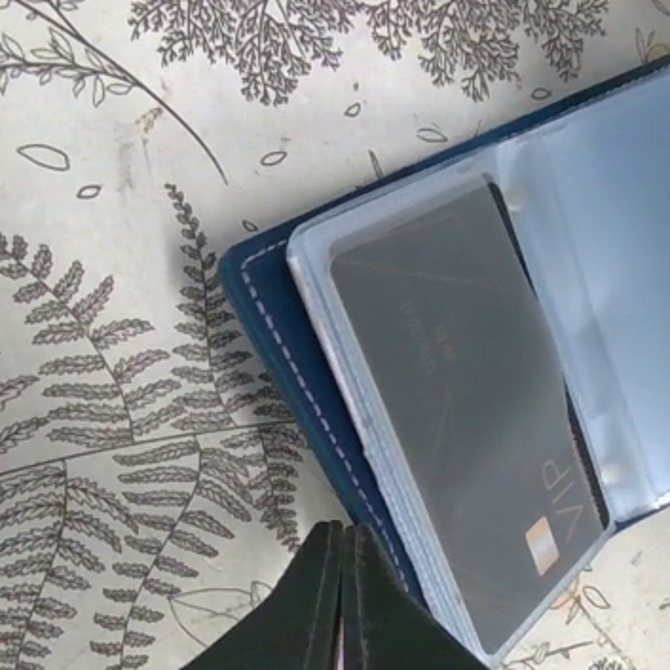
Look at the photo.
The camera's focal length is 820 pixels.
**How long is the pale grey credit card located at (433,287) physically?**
81 mm

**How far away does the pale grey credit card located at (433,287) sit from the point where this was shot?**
149 mm

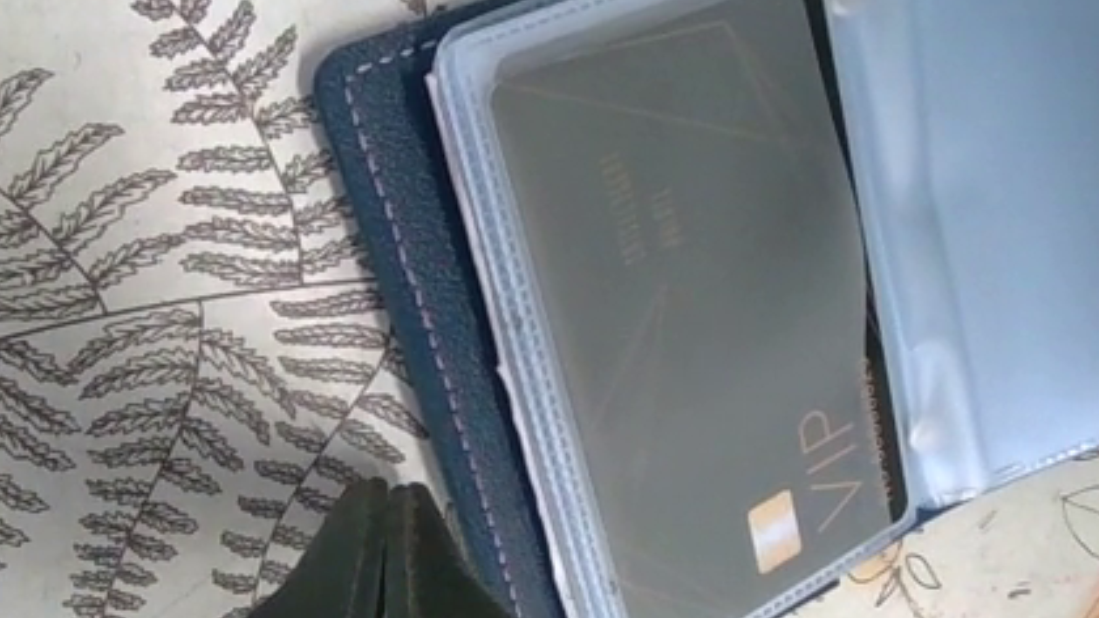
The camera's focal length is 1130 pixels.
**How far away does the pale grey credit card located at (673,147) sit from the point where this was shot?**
147 mm

